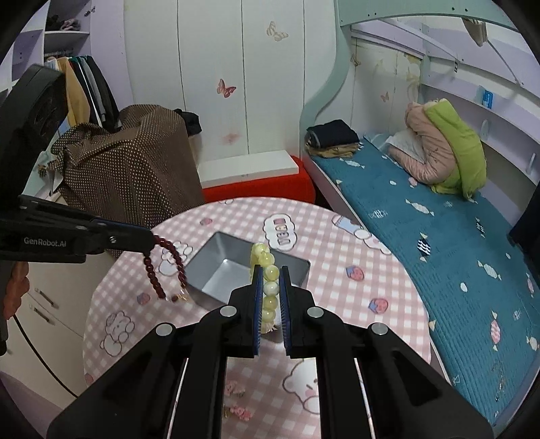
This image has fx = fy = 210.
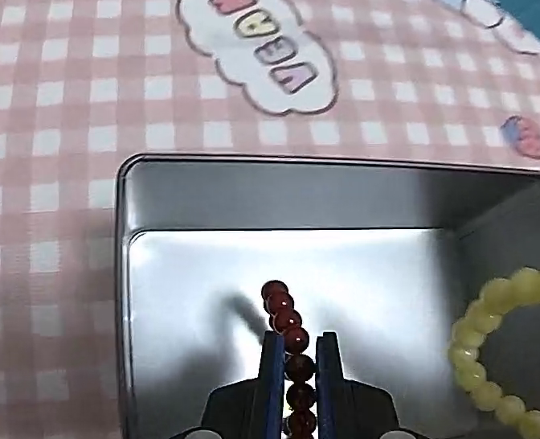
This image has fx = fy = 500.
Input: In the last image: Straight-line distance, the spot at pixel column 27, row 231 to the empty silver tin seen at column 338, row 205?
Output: They're about 4.7 in apart.
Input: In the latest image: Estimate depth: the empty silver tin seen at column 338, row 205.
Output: Estimated at 6.6 in.
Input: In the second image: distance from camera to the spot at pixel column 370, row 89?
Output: About 9.2 in from the camera.
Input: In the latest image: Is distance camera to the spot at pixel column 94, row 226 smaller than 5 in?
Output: no
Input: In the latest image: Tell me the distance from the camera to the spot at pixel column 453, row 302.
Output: The depth is 8.1 in.
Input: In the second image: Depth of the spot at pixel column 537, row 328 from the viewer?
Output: It's 6.3 in away.
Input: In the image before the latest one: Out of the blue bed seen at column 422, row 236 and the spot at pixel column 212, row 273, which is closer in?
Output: The spot at pixel column 212, row 273, I think.
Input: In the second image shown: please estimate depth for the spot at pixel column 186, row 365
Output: Its depth is about 6.8 in.
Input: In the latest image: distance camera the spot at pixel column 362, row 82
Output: About 9.2 in.
